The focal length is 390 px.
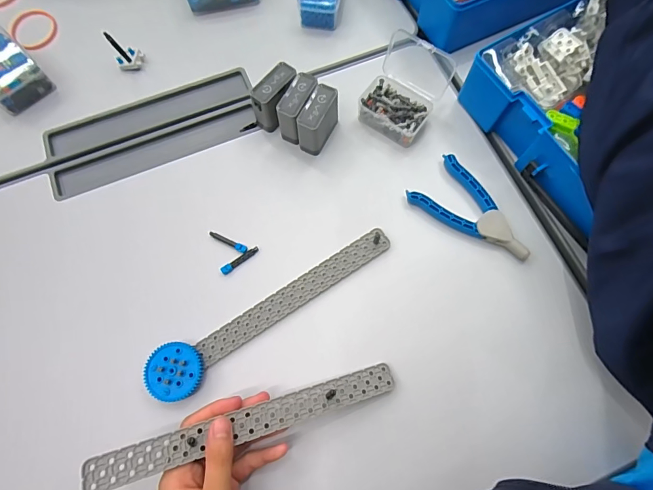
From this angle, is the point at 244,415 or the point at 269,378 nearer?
the point at 244,415

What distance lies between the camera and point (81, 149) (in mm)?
446

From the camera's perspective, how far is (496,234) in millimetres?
392

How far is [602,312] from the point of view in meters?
0.331

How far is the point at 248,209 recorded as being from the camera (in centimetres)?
41.2

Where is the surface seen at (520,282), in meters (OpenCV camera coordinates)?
(0.195, 0.038, 0.388)

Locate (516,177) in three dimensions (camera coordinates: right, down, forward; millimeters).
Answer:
(209, -74, 424)

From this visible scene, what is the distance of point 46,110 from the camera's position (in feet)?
1.493

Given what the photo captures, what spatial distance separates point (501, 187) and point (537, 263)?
90 mm

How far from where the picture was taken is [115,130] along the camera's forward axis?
18.14 inches

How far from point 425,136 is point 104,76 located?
15.43 inches

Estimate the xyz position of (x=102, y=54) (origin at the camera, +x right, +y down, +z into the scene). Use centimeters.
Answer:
(-27.7, -23.6, 47.8)

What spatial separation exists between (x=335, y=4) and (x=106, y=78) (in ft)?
0.957

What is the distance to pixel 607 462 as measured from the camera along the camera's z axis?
0.340 metres

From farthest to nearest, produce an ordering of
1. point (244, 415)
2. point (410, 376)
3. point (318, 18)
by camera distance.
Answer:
point (318, 18) > point (410, 376) > point (244, 415)

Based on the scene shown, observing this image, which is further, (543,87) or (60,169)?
(60,169)

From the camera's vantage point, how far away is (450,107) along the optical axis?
451mm

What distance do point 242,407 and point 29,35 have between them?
530mm

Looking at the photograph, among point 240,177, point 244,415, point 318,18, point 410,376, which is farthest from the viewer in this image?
point 318,18

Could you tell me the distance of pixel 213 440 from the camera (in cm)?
29.3

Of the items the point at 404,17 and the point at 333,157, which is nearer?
the point at 333,157

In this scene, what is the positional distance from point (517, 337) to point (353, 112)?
0.959 feet

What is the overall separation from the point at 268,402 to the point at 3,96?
44.5 centimetres
